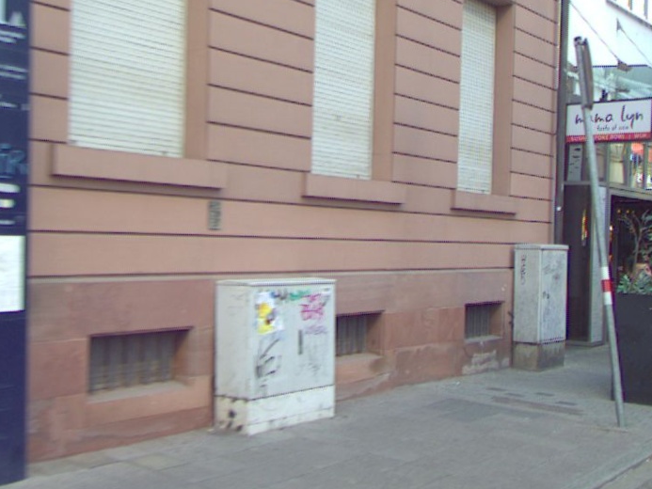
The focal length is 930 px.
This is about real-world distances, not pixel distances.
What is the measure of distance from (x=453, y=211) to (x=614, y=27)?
554 cm

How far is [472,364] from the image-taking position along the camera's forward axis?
413 inches

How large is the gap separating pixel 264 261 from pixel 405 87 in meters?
2.62

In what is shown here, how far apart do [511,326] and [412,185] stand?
106 inches

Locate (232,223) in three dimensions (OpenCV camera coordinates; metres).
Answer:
(-0.72, -0.15, 7.09)

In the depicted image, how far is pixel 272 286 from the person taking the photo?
6935 millimetres

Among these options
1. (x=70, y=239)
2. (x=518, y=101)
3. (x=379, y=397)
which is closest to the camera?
(x=70, y=239)

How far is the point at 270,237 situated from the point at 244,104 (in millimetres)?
1055

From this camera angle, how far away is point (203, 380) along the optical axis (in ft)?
22.2

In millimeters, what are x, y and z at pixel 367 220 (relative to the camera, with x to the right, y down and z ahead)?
(353, -209, 8716)

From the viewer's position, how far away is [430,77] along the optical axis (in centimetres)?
963

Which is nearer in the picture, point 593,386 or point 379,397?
point 379,397

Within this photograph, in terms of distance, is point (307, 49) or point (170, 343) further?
point (307, 49)

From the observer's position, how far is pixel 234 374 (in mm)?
6838

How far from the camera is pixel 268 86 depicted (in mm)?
7420

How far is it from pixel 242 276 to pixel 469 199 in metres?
4.17

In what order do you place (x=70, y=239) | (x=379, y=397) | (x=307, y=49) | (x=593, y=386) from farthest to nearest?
(x=593, y=386) > (x=379, y=397) > (x=307, y=49) > (x=70, y=239)

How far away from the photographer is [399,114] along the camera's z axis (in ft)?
30.0

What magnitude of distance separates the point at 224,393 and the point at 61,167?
2145mm

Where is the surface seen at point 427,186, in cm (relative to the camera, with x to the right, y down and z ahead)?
(98, -56, 965)

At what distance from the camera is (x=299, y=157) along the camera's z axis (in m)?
7.84

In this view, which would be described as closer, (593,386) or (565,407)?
(565,407)

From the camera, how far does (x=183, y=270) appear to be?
6.70m
